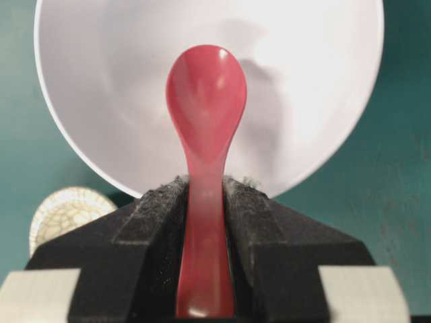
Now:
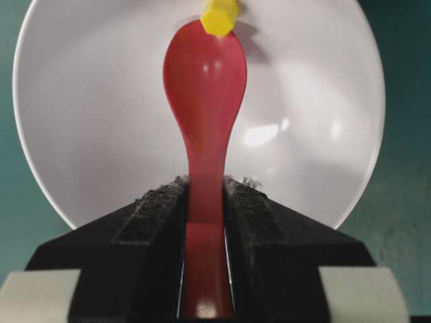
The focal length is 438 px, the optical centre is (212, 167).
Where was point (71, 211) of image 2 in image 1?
[75, 122]
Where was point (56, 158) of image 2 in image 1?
[67, 69]
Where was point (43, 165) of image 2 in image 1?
[54, 71]
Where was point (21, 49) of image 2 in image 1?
out of view
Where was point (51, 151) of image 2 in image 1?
[63, 61]
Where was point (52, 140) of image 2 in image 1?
[65, 50]
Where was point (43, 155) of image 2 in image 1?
[55, 62]
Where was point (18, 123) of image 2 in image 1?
[36, 24]
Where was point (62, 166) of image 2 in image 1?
[71, 78]
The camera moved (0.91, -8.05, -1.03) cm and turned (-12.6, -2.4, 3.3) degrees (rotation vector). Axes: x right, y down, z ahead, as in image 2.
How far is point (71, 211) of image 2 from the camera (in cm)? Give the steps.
Match in image 1: (75, 122)
Lens distortion: small
Corrected for the turn = (75, 122) rotated by (12.6, 2.4, -3.3) degrees = (84, 30)
Parallax in y = 30 - 211 = -181 px
Pixels from centre = 30 - 167 = -137 px
Depth = (focal length · move down - pixels from centre · move ahead) / parallax = (438 · (-8.05) - (-137) · (-1.03)) / (-181) = (-3525.9 - 141.11) / (-181) = -3667.01 / (-181) = 20.3 cm
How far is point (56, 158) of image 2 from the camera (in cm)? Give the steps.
Match in image 1: (67, 69)
Lens distortion: small
Corrected for the turn = (67, 69) rotated by (12.6, 2.4, -3.3) degrees = (68, -28)
Parallax in y = -28 - 158 = -186 px
Pixels from centre = -28 - 167 = -195 px
Depth = (focal length · move down - pixels from centre · move ahead) / parallax = (438 · (-8.05) - (-195) · (-1.03)) / (-186) = (-3525.9 - 200.85) / (-186) = -3726.75 / (-186) = 20.0 cm
